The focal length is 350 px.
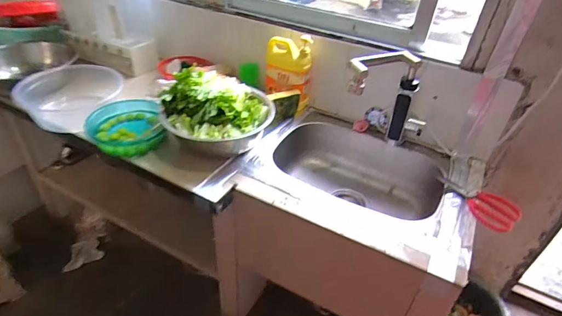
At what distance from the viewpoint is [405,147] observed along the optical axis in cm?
111.7

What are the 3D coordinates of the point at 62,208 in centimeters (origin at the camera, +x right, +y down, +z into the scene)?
(-109.4, 25.0, 175.2)

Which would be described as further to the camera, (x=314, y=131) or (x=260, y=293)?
(x=260, y=293)

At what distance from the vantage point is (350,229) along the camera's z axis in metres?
0.80

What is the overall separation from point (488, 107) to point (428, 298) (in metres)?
0.56

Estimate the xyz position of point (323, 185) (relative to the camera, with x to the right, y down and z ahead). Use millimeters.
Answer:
(150, 95, 1226)

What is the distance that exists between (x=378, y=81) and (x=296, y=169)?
0.40m

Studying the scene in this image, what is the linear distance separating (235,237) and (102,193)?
943 mm

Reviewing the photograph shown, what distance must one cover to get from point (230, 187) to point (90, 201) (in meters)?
1.10

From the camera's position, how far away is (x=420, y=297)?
2.590ft

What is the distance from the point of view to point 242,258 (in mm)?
1066

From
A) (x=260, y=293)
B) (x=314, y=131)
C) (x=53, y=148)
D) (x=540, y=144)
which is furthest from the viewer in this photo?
(x=53, y=148)

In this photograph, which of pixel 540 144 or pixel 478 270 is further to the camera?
pixel 478 270

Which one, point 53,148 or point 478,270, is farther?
point 53,148

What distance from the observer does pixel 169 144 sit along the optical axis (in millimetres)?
1035

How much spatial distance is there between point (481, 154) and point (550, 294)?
95.5cm

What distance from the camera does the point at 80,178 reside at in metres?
1.69

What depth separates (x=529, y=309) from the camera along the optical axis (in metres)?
1.52

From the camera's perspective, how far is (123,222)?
1.57 metres

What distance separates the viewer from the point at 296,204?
2.825 ft

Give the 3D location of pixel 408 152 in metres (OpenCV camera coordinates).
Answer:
(0.405, -0.018, 1.109)

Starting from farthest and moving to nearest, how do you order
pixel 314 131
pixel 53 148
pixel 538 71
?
pixel 53 148, pixel 314 131, pixel 538 71

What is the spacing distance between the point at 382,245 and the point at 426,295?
0.15 metres
